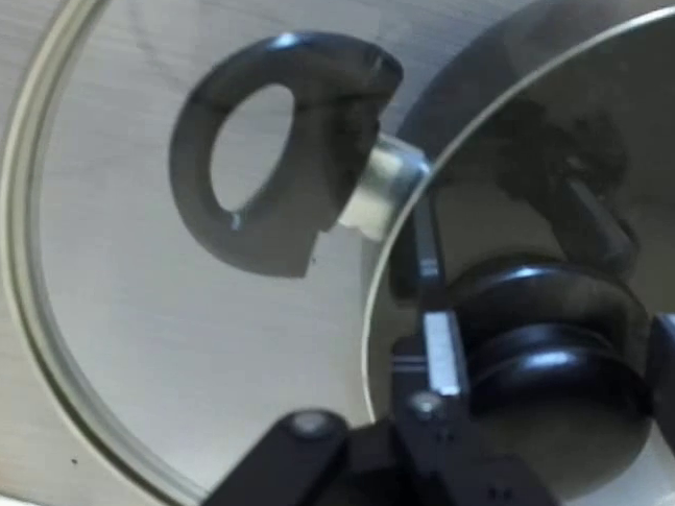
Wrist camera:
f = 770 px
**Question:** Distance between the knob at x=557, y=389 and the spot at pixel x=45, y=447 please
**Answer:** 0.35 metres

**Question:** Distance between the spot at pixel x=436, y=73 and the spot at pixel x=96, y=199 please
**Answer:** 0.16 metres

**Question:** Distance between the spot at pixel x=392, y=7 and the spot at pixel x=484, y=467 please
**Answer:** 0.25 metres

**Question:** Distance between the spot at pixel x=661, y=368 and the spot at pixel x=121, y=194 please
**Answer:** 0.27 metres

**Question:** I'd like the distance from the camera to the knob at x=557, y=389.
**Answer:** 0.15 metres

**Question:** Estimate how far from the lens the spot at pixel x=96, y=199 is.
**Answer:** 0.36 metres

**Question:** From this vantage point, how far off is the spot at pixel x=392, y=7?
**Answer:** 0.32 metres

**Question:** Estimate the extra distance from the camera to the spot at pixel x=436, y=73 compared with the spot at pixel x=661, y=368.
**Answer:** 0.18 metres

